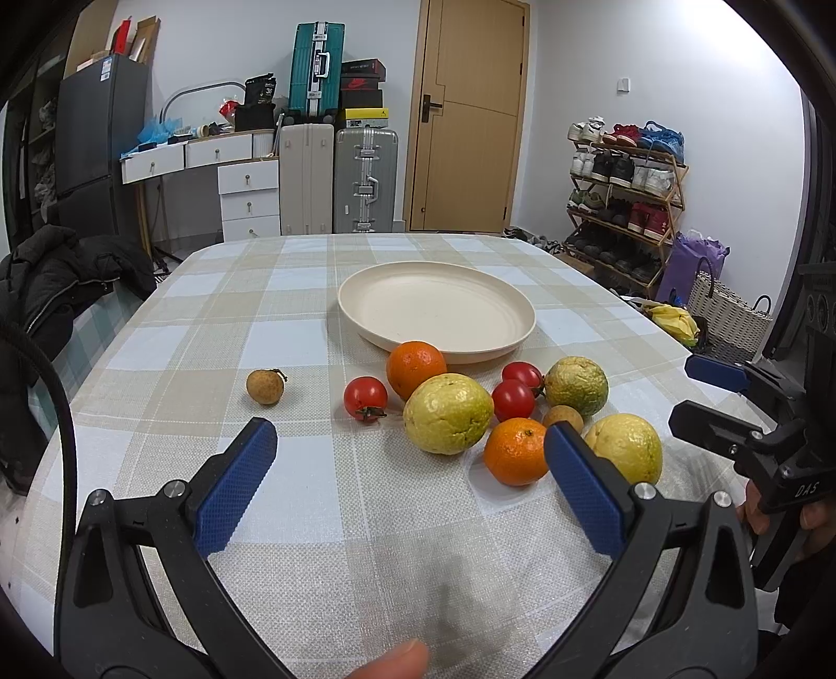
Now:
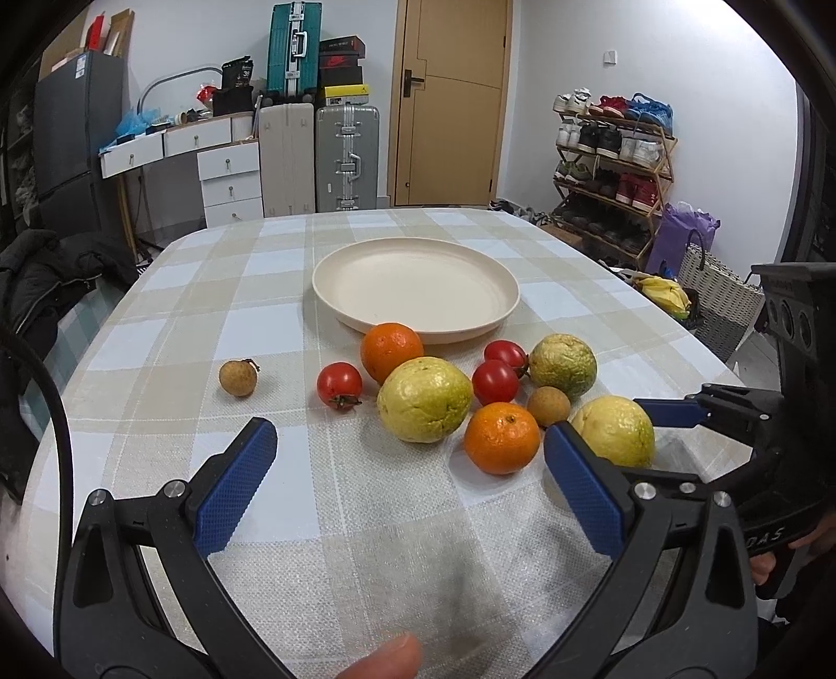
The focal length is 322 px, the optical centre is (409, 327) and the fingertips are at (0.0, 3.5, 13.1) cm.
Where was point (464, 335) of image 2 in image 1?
[483, 356]
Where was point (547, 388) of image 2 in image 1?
[562, 407]
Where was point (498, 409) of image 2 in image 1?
[517, 424]
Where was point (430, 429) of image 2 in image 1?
[454, 441]
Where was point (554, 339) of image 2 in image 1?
[569, 361]
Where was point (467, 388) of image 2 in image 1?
[489, 403]
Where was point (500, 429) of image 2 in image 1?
[519, 442]
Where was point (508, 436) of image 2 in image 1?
[526, 449]
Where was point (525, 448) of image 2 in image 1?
[542, 460]
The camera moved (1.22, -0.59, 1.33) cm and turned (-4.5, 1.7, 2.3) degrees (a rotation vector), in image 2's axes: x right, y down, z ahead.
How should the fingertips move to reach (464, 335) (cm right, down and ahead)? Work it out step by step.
Match in image 1: (483, 356)
Lens distortion: too large to triangulate
Depth ≈ 27.6 cm
Right of the camera = (x - centre x) · depth / focal length = (464 - 409) · 27.6 / 322 = 4.7 cm
Down from the camera = (y - centre y) · depth / focal length = (335 - 327) · 27.6 / 322 = 0.7 cm
From the fingertips = (right, down, depth) - fingertips = (4.7, 0.7, 27.6) - (0.0, 3.5, 13.1) = (4.7, -2.8, 14.5) cm
Would closing now pinch that exact spot? no
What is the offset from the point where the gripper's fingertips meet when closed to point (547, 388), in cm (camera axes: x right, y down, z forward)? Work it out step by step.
Match in image 1: (562, 407)
Lens distortion: too large to triangulate
Depth ≈ 22.0 cm
Right of the camera ≈ 10.2 cm
Down from the camera ≈ 4.5 cm
From the fingertips = (right, down, depth) - fingertips = (10.2, 4.5, 22.0) - (0.0, 3.5, 13.1) = (10.2, 1.0, 8.9) cm
Would closing now pinch that exact spot? no
